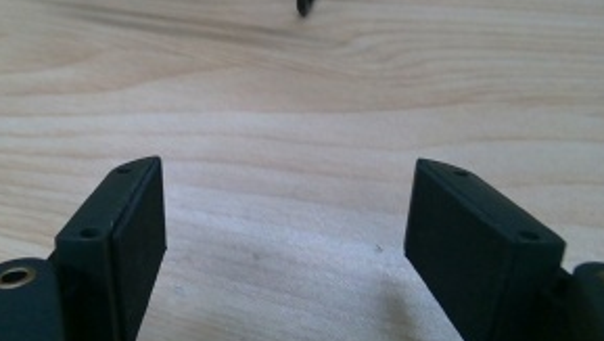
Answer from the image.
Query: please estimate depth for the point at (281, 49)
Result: 17.2 centimeters.
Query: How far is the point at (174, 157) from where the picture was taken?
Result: 14.4 centimeters.
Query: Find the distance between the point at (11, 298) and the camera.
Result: 5.7 centimeters.
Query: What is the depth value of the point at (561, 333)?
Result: 7.1 centimeters.
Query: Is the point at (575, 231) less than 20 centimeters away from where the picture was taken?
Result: Yep.
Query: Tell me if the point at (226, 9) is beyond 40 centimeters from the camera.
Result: Nope.
